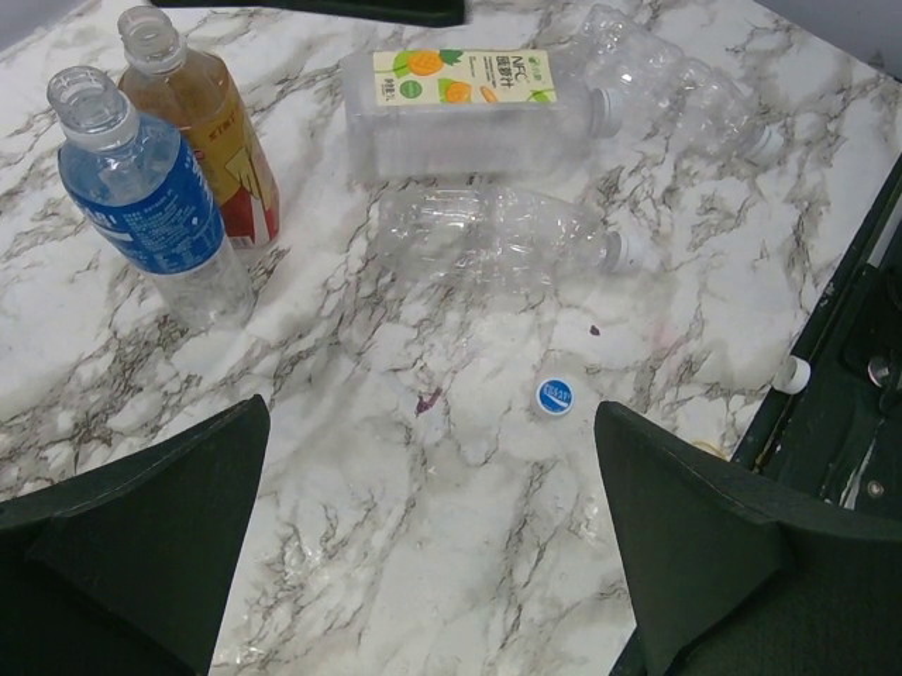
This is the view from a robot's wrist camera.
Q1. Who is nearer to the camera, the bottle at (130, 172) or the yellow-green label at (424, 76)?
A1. the bottle

